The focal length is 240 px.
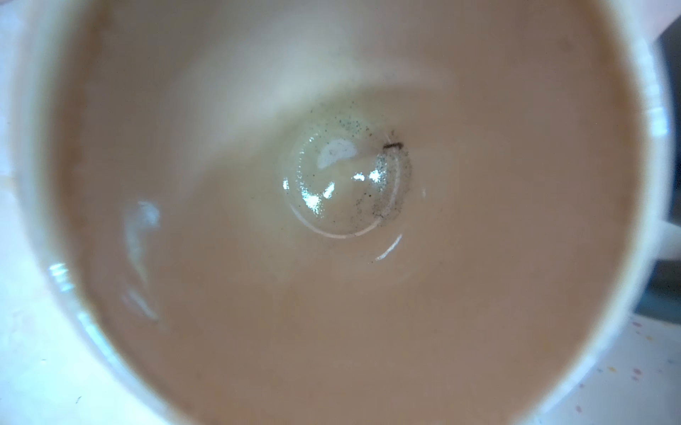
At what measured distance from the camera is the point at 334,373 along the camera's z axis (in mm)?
71

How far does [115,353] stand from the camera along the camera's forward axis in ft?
0.175

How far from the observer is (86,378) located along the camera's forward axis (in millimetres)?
167

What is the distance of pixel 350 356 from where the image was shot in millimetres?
73

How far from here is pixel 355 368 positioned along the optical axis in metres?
0.070

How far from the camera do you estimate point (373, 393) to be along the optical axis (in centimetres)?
7.1

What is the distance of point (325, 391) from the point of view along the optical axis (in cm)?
6.4
